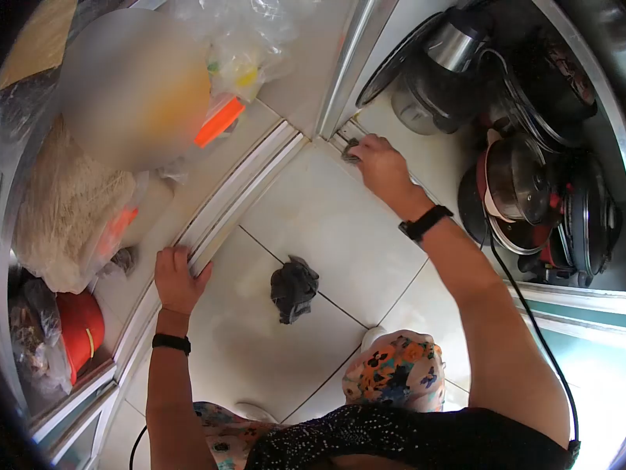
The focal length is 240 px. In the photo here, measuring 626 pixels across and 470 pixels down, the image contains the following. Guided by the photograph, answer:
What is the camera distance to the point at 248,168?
419 mm

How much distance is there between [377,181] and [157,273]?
1.367 ft

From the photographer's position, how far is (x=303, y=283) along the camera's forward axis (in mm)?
542

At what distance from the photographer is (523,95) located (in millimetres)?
268

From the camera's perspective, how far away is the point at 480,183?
0.35 m

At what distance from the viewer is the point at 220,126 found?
0.951 ft

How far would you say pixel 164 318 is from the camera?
35.4 cm

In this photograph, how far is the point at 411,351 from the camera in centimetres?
25.9

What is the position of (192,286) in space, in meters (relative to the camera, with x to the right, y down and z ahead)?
(-0.216, 0.092, 0.386)

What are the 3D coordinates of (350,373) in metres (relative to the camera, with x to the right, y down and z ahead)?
(0.048, 0.192, 0.291)

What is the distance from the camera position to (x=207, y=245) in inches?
16.34

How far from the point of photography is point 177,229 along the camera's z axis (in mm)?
406

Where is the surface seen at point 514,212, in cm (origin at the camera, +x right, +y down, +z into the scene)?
(36.8, -3.7, 32.8)

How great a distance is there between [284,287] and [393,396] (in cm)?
35.8
